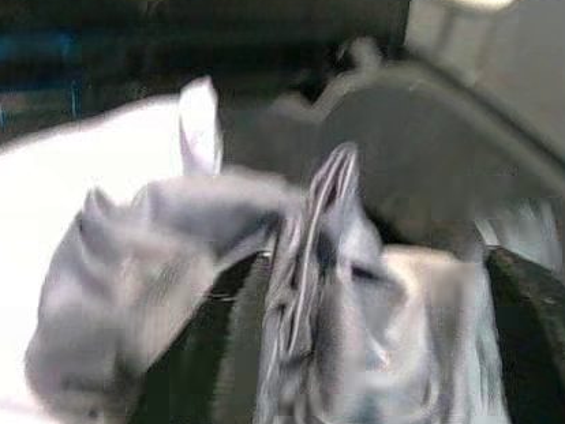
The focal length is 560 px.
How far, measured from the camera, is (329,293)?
0.14 metres

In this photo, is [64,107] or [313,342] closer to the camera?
[313,342]

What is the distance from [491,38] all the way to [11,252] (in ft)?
2.23

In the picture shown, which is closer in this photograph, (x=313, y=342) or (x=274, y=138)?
(x=313, y=342)

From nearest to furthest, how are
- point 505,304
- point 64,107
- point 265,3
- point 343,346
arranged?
1. point 505,304
2. point 343,346
3. point 64,107
4. point 265,3

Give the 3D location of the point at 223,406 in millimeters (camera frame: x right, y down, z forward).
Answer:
(-8, 27, 76)

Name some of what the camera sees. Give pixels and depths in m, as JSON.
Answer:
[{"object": "crumpled grey garment", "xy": [329, 321], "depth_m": 0.133}]

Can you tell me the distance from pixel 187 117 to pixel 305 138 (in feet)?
0.28

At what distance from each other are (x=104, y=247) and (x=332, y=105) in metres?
0.19

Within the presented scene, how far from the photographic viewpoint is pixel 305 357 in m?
0.13

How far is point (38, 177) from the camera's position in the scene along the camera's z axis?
9.24 inches

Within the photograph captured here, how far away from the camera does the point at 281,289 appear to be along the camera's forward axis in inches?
5.28

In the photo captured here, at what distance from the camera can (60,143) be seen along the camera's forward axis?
0.823 ft

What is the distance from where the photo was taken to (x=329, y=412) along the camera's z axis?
13.0 centimetres

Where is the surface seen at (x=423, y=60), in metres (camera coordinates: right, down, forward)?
(0.090, -0.096, 0.347)

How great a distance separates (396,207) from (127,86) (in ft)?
0.58

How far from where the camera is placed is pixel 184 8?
0.976ft

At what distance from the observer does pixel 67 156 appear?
0.25 m
